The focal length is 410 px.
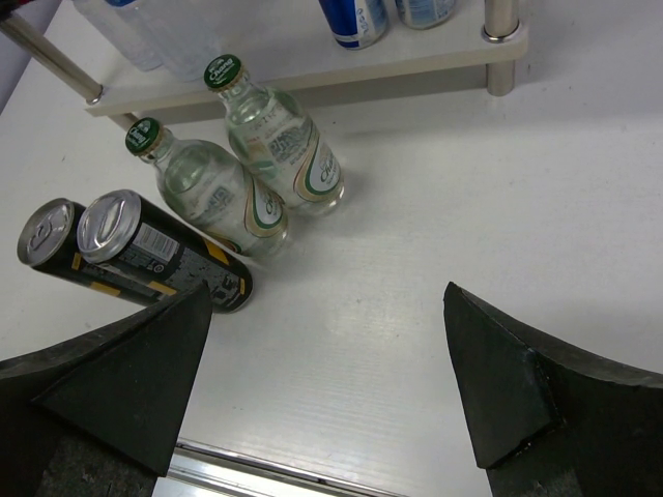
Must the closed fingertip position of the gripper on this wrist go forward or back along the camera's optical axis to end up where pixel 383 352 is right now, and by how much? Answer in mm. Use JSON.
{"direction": "forward", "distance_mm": 174}

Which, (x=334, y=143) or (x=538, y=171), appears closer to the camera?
(x=538, y=171)

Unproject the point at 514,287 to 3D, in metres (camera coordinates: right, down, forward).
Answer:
(0.133, 0.031, 0.308)

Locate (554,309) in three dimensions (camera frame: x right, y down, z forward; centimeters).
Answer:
(15.6, 4.6, 29.3)

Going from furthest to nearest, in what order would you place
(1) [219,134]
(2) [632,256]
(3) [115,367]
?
(1) [219,134], (2) [632,256], (3) [115,367]

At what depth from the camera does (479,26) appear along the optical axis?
1.082ft

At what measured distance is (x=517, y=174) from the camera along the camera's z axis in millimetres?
341

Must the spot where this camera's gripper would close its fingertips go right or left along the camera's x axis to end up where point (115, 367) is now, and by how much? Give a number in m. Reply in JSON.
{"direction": "left", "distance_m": 0.044}

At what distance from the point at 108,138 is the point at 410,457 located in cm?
55.3

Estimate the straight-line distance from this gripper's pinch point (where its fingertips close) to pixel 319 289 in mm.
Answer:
216

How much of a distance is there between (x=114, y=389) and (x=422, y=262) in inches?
11.00

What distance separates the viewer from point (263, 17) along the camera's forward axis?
17.14 inches

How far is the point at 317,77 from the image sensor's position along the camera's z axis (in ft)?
1.244

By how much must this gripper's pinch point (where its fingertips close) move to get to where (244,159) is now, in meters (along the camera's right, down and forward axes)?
(-0.067, -0.084, 0.160)

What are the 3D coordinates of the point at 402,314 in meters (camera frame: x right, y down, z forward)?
(0.051, 0.055, 0.330)

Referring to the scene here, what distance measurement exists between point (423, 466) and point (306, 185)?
229 mm

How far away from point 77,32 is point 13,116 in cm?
18.5

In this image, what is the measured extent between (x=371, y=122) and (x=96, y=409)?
37.7cm

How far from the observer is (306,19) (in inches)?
16.10

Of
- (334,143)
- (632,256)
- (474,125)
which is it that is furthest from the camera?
(334,143)

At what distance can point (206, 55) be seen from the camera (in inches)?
16.62

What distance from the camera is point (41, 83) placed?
0.690m

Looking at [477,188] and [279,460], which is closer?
[279,460]

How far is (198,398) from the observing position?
14.36 inches

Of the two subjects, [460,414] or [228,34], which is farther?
[228,34]

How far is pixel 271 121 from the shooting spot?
285 mm

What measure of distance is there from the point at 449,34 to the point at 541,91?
10.0cm
